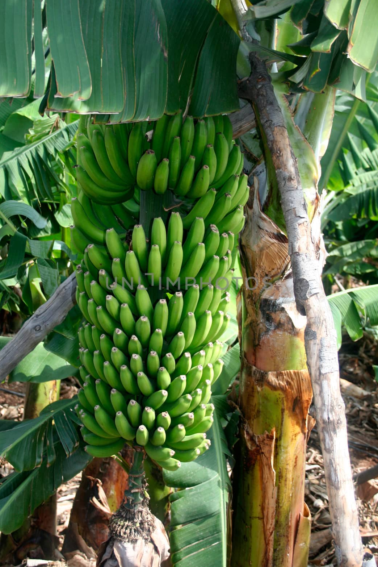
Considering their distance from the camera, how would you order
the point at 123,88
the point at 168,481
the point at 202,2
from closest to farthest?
the point at 123,88 < the point at 202,2 < the point at 168,481

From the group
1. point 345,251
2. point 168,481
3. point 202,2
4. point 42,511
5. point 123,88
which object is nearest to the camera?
point 123,88

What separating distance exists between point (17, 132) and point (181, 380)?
7.17 ft

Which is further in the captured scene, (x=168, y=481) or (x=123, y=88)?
(x=168, y=481)

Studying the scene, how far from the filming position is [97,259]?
3.81 feet

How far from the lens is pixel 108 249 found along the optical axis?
3.78ft

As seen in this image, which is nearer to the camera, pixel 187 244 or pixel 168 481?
pixel 187 244

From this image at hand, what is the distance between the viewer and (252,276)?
1582mm

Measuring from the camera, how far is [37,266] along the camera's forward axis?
1.76m

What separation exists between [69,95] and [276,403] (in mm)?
1211

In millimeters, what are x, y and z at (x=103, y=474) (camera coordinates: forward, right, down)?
(2267, -446, 997)

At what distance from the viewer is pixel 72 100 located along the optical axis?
0.92 meters

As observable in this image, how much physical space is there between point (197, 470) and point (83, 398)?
2.10ft

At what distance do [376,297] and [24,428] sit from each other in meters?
1.72

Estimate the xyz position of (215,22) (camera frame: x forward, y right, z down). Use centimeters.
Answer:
(122, 8, -74)

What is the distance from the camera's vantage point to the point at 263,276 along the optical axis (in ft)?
5.09

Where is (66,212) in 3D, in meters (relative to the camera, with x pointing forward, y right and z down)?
(2.60, -0.74, -0.43)

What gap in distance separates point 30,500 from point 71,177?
180 centimetres

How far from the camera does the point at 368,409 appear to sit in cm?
366

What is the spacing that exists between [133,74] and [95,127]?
0.23 metres

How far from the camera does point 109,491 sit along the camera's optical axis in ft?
7.56

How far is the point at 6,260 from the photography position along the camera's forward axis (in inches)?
68.3

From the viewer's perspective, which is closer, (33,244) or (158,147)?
(158,147)
